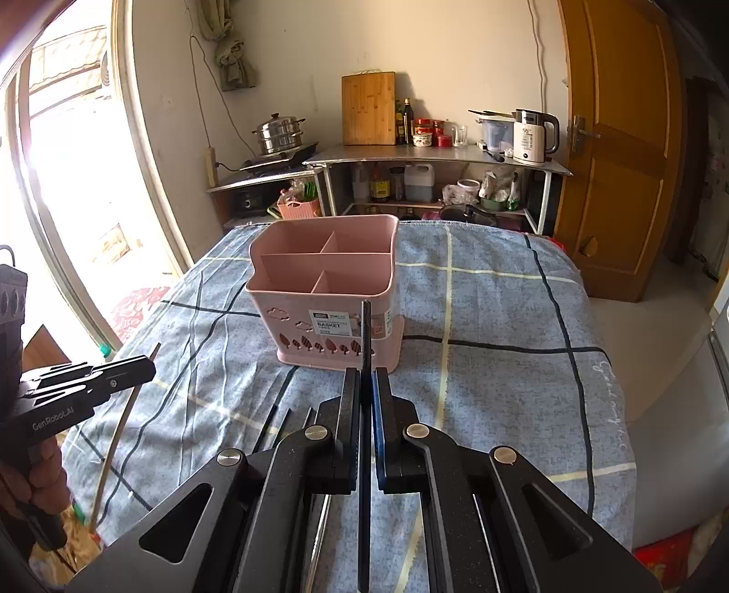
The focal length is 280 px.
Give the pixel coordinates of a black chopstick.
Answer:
(366, 329)

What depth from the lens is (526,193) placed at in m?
1.27

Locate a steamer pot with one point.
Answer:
[278, 135]

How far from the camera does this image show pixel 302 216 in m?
1.34

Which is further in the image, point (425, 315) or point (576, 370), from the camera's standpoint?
point (425, 315)

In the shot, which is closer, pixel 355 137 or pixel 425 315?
pixel 425 315

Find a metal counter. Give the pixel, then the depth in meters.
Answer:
(433, 155), 1.060 meters

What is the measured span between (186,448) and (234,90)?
1.95 metres

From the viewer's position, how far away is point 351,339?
0.909 ft

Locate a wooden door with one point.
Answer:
(629, 137)

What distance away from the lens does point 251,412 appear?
276 millimetres

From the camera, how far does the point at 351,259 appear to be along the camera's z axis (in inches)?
10.49

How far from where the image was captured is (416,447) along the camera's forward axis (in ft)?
0.23

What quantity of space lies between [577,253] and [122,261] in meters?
4.63

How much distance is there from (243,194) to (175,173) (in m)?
0.46

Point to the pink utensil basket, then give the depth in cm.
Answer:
(324, 283), 28.1 cm

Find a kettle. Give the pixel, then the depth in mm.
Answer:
(531, 135), 809 mm

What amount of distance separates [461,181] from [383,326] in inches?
56.92

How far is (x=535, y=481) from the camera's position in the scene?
0.162 ft

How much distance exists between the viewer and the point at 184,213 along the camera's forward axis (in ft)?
4.07

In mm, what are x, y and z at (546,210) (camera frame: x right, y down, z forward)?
(808, -421, 987)

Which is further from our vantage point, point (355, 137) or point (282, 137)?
point (355, 137)

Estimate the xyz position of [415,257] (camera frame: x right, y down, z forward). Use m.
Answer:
(0.089, -0.083, 0.465)
